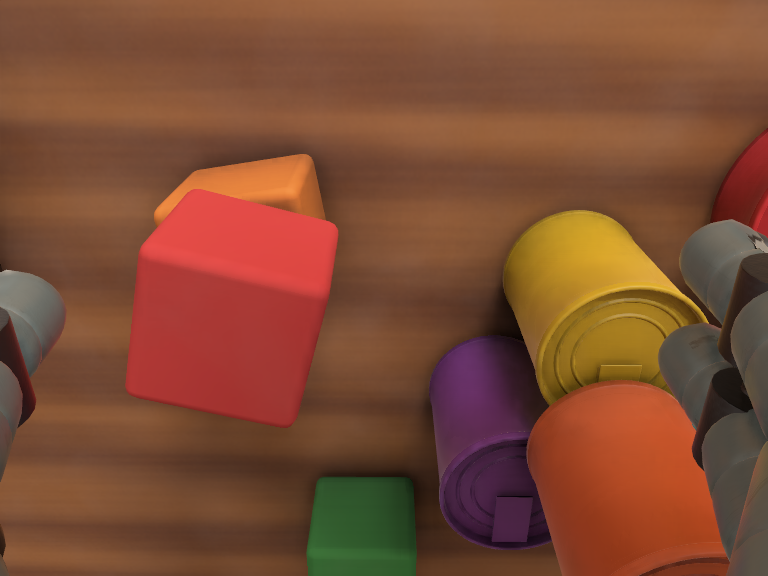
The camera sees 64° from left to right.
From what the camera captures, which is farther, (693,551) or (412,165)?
(412,165)

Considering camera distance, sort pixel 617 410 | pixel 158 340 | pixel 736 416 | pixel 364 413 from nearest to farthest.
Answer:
pixel 736 416, pixel 158 340, pixel 617 410, pixel 364 413

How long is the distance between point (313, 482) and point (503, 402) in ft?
0.43

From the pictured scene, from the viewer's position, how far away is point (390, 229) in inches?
10.16

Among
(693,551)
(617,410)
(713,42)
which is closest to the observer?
(693,551)

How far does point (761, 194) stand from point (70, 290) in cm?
28.2

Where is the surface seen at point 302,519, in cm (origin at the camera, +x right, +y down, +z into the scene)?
(-4.4, 12.5, 33.4)

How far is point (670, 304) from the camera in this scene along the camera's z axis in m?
0.20

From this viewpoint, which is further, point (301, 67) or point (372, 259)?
point (372, 259)

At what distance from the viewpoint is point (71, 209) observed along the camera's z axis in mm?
255

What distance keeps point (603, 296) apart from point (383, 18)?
124 millimetres

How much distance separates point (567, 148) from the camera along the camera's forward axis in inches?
9.54

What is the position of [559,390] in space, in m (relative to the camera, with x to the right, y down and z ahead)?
(0.061, 0.036, 0.214)

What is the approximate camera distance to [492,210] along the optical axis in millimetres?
254

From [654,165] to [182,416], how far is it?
242 mm

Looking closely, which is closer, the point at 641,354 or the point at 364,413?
the point at 641,354

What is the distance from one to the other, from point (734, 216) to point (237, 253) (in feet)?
0.62

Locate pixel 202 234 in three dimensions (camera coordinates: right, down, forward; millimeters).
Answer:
(-49, -15, 168)

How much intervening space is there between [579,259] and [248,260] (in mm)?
118

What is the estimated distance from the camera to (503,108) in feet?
0.77

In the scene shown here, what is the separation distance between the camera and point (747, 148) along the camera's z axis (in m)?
0.24

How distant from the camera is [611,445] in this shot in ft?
0.60

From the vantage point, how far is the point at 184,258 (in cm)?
15.6
